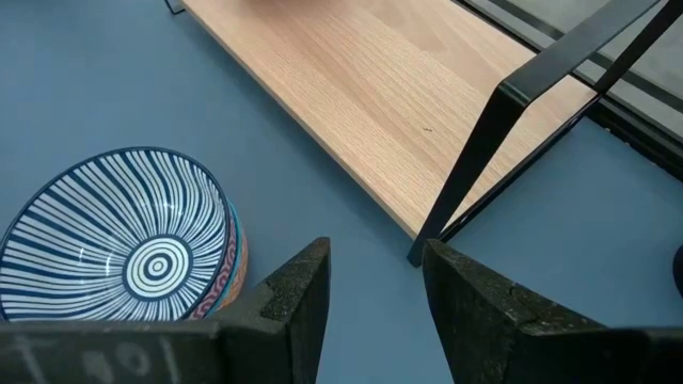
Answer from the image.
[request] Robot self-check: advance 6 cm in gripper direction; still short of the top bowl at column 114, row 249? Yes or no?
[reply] yes
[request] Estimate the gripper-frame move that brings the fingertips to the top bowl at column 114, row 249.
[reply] 16.2 cm left, 5.7 cm down, 10.2 cm forward
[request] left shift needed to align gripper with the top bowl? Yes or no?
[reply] yes
